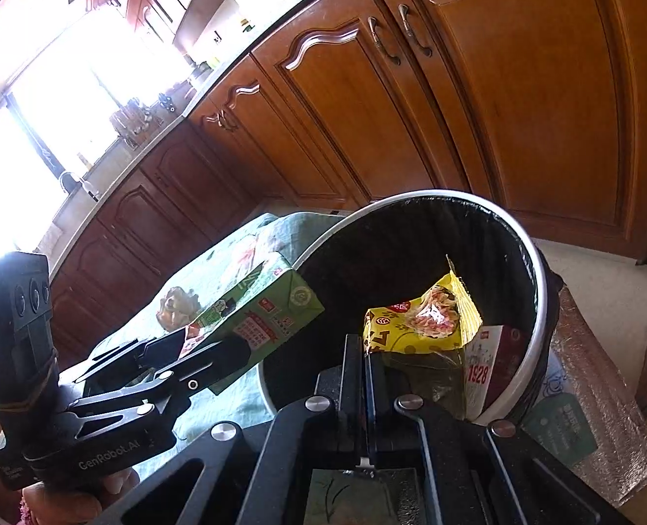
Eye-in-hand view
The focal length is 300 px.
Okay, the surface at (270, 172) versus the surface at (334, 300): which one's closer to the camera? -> The surface at (334, 300)
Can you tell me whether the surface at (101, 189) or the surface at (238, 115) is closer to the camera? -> The surface at (238, 115)
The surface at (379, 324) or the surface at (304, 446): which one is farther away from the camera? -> The surface at (379, 324)
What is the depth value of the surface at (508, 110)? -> 420 mm
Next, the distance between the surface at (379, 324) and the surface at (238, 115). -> 1160 mm
